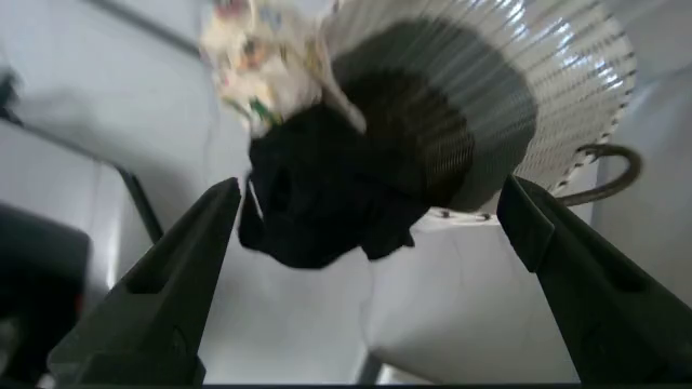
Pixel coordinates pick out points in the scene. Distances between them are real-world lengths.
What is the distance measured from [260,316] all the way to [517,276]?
0.657 meters

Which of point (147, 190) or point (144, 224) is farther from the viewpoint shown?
point (147, 190)

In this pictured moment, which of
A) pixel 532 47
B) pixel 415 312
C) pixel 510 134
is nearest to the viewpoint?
pixel 532 47

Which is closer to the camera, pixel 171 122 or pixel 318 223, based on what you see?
pixel 318 223

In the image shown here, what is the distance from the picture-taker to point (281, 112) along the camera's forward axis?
31.1 cm

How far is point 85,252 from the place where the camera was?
1.400 feet

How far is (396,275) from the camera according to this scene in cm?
80.8

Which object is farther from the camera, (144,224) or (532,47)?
(532,47)

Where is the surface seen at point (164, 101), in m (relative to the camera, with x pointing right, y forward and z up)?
(-0.376, 0.723, 0.190)

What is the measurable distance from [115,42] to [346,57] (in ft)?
1.713

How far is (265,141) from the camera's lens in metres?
0.310

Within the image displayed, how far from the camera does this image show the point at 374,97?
0.757 metres

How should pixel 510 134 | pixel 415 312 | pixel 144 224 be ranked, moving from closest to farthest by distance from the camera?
pixel 144 224, pixel 510 134, pixel 415 312

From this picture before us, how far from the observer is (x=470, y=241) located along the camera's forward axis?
0.881 meters

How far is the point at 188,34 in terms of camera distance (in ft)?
2.479

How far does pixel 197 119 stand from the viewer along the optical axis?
0.737 metres

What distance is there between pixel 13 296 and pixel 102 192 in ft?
0.502

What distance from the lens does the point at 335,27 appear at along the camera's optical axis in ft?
1.280

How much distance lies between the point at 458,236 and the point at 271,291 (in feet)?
1.546

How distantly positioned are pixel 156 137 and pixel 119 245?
341mm

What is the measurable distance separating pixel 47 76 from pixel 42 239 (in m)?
0.425

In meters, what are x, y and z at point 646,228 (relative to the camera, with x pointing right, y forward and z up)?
(0.786, 0.900, -0.097)

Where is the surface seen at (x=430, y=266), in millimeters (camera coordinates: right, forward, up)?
(206, 837, -179)
